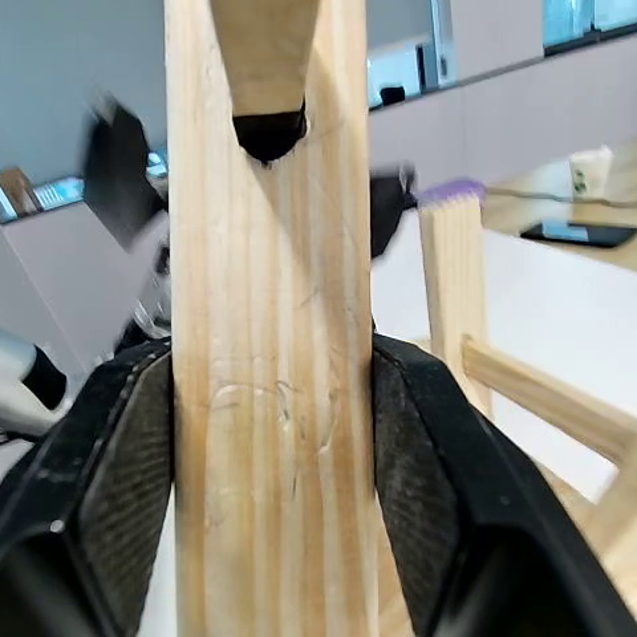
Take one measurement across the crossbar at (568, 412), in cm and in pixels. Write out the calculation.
Real size ~ 10.7 cm
Edge pixels: (465, 362), (630, 442)
Size in pixels = sqrt((630 - 465)**2 + (442 - 362)**2) = 183 px
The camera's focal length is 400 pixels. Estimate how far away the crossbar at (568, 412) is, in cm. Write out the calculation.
Depth = focal length * real size / size in pixels = 400 * 10.7 / 183 = 23.4 cm
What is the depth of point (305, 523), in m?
0.085
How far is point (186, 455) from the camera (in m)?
0.085
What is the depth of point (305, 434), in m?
0.085
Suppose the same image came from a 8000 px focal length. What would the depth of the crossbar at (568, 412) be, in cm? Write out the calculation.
Depth = focal length * real size / size in pixels = 8000 * 10.7 / 183 = 467.8 cm
